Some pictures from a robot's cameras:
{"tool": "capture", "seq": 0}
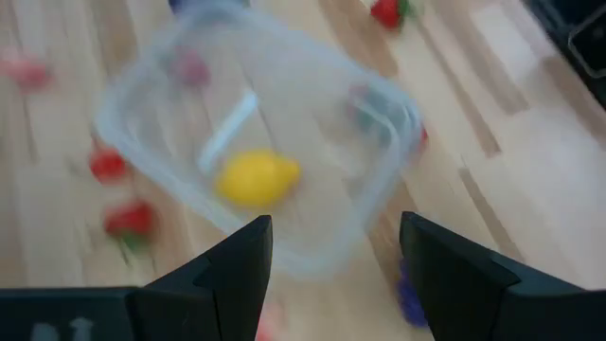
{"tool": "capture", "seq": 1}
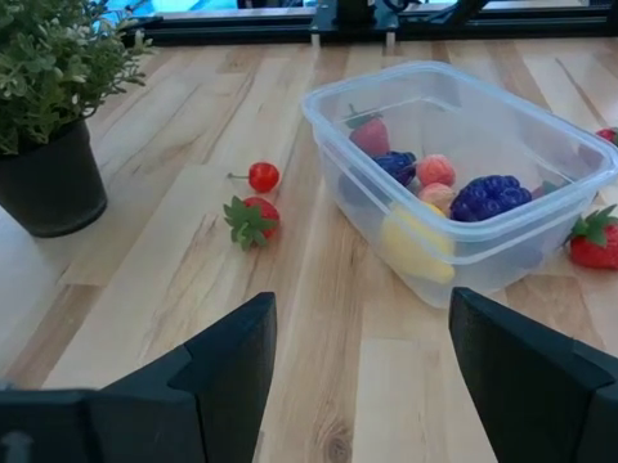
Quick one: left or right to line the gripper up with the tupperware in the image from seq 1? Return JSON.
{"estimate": "right"}

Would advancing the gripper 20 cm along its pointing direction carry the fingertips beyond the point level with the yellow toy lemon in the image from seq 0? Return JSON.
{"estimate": true}

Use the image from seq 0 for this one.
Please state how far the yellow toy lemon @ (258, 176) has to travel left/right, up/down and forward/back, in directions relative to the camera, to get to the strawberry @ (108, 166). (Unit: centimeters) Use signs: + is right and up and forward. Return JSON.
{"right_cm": -12.6, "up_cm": 0.8, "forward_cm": 3.1}

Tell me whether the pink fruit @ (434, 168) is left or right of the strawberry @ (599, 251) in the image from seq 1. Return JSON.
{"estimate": "left"}

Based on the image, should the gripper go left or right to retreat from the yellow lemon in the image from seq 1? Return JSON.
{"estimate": "left"}

